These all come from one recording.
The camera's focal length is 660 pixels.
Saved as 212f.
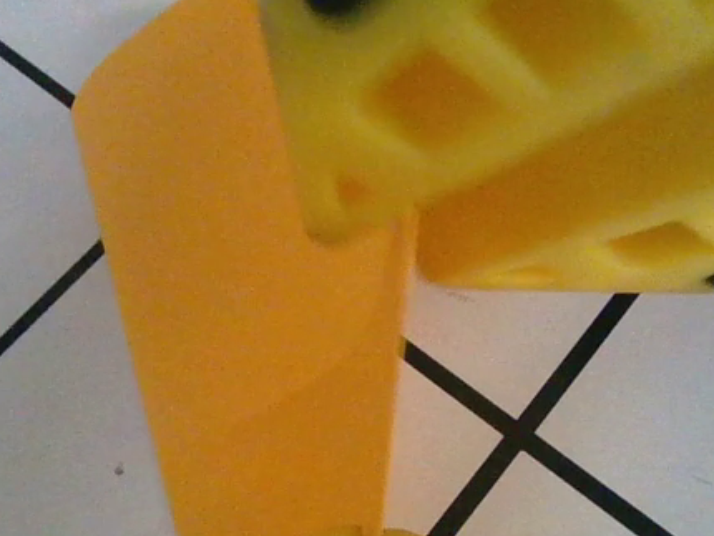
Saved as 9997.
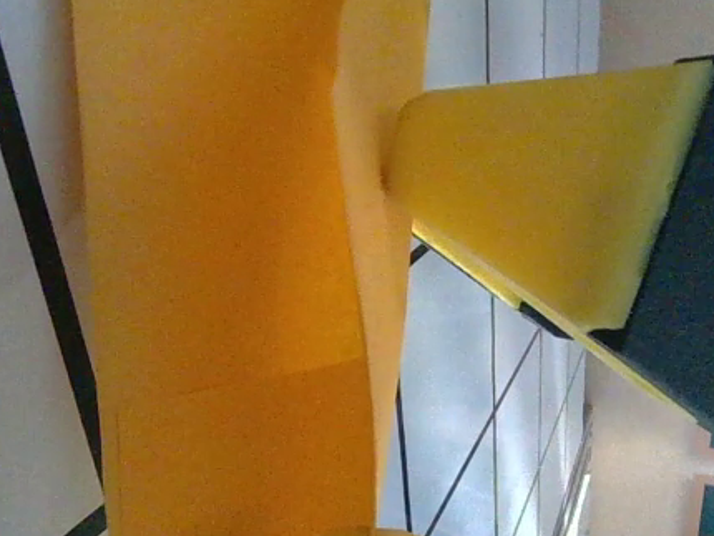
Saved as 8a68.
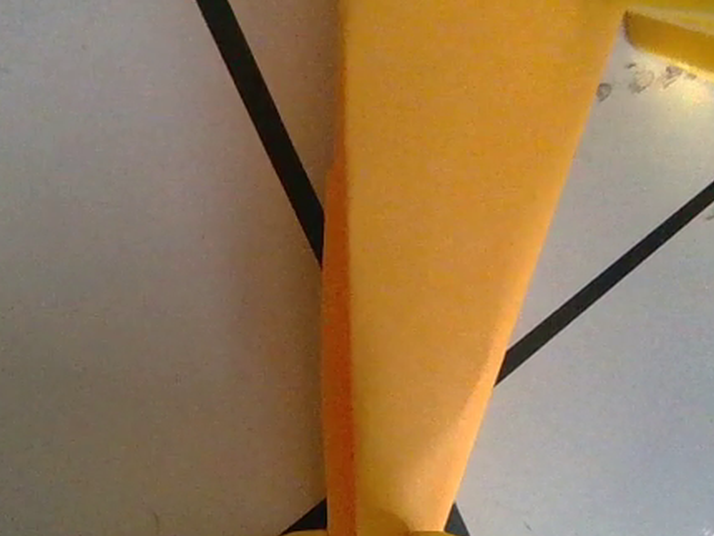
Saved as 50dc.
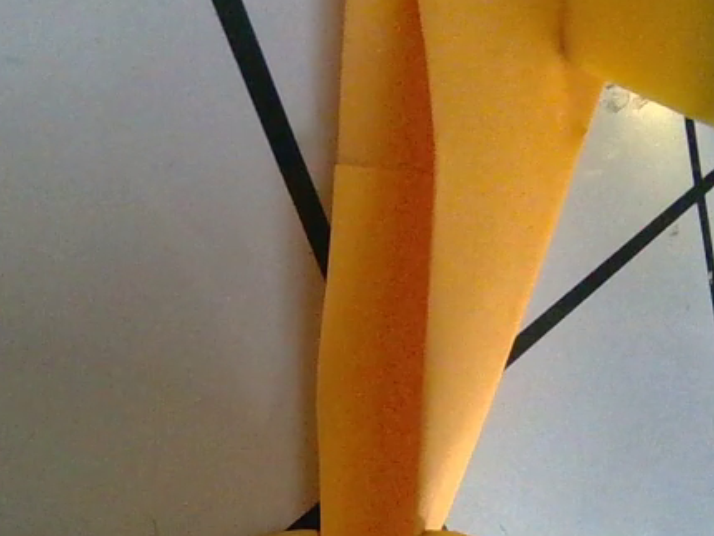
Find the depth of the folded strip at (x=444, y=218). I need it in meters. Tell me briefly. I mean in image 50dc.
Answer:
0.093 metres.
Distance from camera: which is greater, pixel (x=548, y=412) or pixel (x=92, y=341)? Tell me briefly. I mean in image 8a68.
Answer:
Pixel (x=548, y=412) is further.
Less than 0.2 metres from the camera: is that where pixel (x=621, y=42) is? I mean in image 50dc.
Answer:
yes
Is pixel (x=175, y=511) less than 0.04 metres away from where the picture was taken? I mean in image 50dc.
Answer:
no
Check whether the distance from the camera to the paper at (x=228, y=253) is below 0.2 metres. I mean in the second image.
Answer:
yes
